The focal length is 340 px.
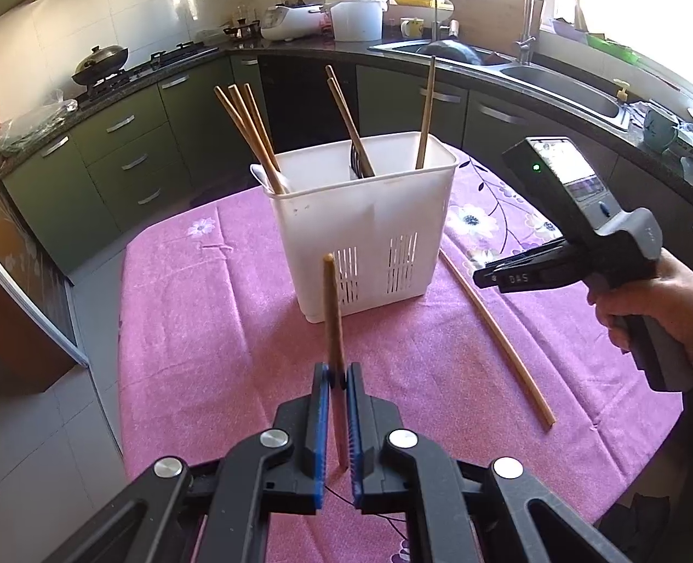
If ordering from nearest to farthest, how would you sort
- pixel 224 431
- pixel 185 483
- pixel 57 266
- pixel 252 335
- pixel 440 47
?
pixel 185 483 → pixel 224 431 → pixel 252 335 → pixel 440 47 → pixel 57 266

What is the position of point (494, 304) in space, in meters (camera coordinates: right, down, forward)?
(0.159, 0.024, 0.337)

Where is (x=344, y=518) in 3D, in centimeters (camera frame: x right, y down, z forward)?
(0.0, 18.1, 21.2)

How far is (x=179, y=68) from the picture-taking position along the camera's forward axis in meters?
1.22

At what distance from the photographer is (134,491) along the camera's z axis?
0.05 meters

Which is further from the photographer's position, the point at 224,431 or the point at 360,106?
the point at 360,106

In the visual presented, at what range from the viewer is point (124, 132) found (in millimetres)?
1211

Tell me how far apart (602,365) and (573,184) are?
21.6 cm

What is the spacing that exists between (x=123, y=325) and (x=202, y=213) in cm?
21.1

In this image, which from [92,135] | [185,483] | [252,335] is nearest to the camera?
[185,483]

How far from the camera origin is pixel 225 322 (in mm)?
340

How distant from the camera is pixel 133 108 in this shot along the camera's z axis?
3.869 ft

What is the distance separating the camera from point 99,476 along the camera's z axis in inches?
31.17

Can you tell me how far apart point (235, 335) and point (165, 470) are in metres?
0.28

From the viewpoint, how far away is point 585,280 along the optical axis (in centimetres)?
19.0

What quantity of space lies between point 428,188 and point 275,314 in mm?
200

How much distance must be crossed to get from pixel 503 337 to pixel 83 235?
1824 millimetres

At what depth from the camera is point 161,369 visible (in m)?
0.30

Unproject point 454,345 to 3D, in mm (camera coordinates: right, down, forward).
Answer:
(104, 61, 309)

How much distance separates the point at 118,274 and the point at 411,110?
59.66 inches

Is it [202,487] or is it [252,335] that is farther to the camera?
[252,335]

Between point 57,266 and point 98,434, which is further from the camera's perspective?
point 57,266

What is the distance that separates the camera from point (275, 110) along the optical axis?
4.571 ft
